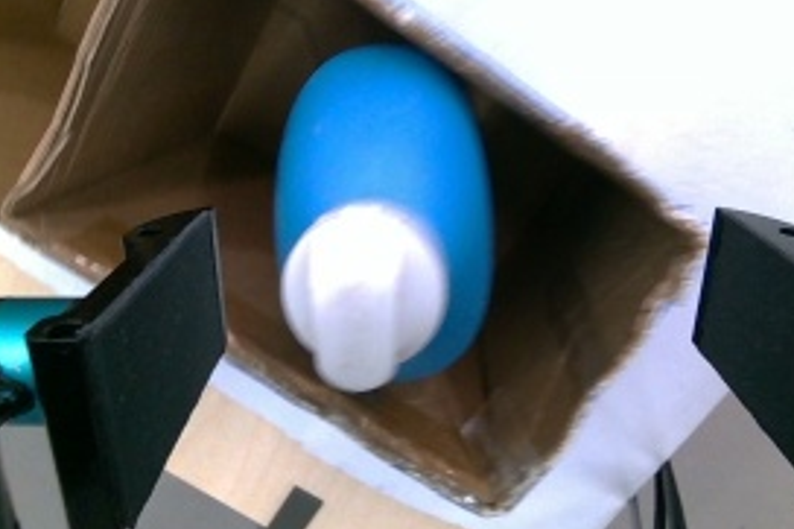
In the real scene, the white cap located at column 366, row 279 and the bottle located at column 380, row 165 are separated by 3.3 cm, point to point.
